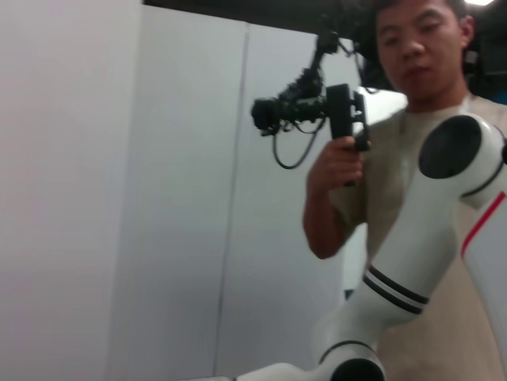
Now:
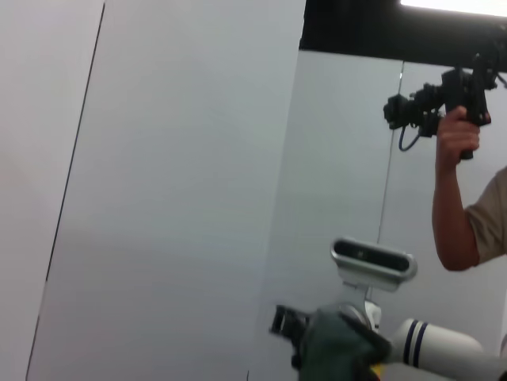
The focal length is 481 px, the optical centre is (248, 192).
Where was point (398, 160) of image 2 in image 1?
[245, 126]
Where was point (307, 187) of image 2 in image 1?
[155, 158]
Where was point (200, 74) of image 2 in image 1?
[14, 36]
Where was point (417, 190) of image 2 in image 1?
[264, 156]
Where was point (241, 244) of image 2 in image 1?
[85, 244]
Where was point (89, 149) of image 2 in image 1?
out of view
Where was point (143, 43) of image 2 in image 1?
out of view
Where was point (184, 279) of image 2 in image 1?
[15, 294]
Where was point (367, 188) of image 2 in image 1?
[217, 156]
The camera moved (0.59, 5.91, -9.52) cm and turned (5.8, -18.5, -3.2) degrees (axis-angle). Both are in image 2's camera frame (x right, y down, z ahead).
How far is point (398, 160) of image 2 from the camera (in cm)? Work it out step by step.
Match in image 1: (245, 126)
Lens distortion: small
Without the rotation = (245, 126) rotated by (-5.8, 18.5, 3.2) degrees = (408, 178)
Shift in y = 178 - 160 = 18 px
Pixels from centre = 178 - 192 = -14 px
Depth = (focal length × move down - pixels from centre × move ahead) / shift = (481 × 5.91 - (-14) × (-9.52)) / 18 = (2842.71 - 133.28) / 18 = 2709.43 / 18 = 150.5 cm
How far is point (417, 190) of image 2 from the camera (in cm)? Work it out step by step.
Match in image 1: (264, 156)
Lens distortion: small
Without the rotation = (264, 156) rotated by (-5.8, 18.5, 3.2) degrees = (428, 210)
Shift in y = 210 - 190 = 20 px
Pixels from centre = 210 - 192 = 18 px
Depth = (focal length × move down - pixels from centre × move ahead) / shift = (481 × 5.91 - 18 × (-9.52)) / 20 = (2842.71 - (-171.36)) / 20 = 3014.07 / 20 = 150.7 cm
